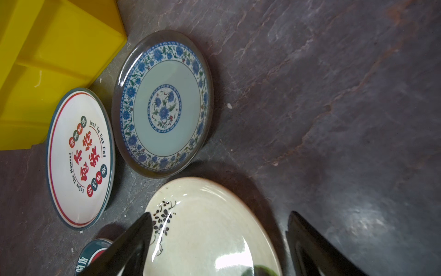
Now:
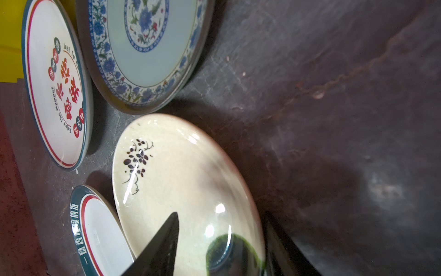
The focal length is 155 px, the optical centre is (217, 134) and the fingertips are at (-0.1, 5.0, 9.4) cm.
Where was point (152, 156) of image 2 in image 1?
[175, 214]
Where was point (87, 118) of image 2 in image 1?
[110, 181]
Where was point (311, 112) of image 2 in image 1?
[273, 173]
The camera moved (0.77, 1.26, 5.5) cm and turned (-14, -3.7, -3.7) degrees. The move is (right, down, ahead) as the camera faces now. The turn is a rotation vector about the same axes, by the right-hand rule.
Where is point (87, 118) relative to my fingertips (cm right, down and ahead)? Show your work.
Match in image 1: (110, 181)
Lens distortion: small
With the camera's turn undone = (110, 181) rotated by (14, 3.7, 3.7) degrees = (126, 135)
Parallax in x = 126 - 87 = 39 px
Pixels from centre = 126 - 217 = -91 px
Depth = (focal length · move right - pixels from centre · move ahead) / parallax = (155 · 0.77 - (-91) · 5.5) / 39 = (119.35 - (-500.5)) / 39 = 619.85 / 39 = 15.9 cm
Right of the camera = (x - centre x) · depth / focal length = (87 - 217) · 15.9 / 155 = -13.3 cm
Down from the camera = (y - centre y) · depth / focal length = (118 - 134) · 15.9 / 155 = -1.6 cm
Offset = (right, down, depth) - fingertips = (-13.3, -1.6, 15.9) - (-0.1, 5.0, 9.4) = (-13.2, -6.6, 6.5) cm
Would the fingertips close on that exact spot? no
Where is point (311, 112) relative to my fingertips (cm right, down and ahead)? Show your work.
Match in image 1: (273, 173)
Lens distortion: small
With the camera's turn undone = (273, 173) rotated by (14, 3.7, 3.7) degrees = (281, 139)
Parallax in x = 281 - 311 = -30 px
Pixels from centre = 281 - 217 = 64 px
Depth = (focal length · move right - pixels from centre · move ahead) / parallax = (155 · 0.77 - 64 · 5.5) / (-30) = (119.35 - 352) / (-30) = -232.65 / (-30) = 7.8 cm
Right of the camera = (x - centre x) · depth / focal length = (311 - 217) · 7.8 / 155 = 4.7 cm
Down from the camera = (y - centre y) · depth / focal length = (112 - 134) · 7.8 / 155 = -1.1 cm
Offset = (right, down, depth) - fingertips = (4.7, -1.1, 7.8) - (-0.1, 5.0, 9.4) = (4.8, -6.1, -1.6) cm
Would the fingertips close on that exact spot? no
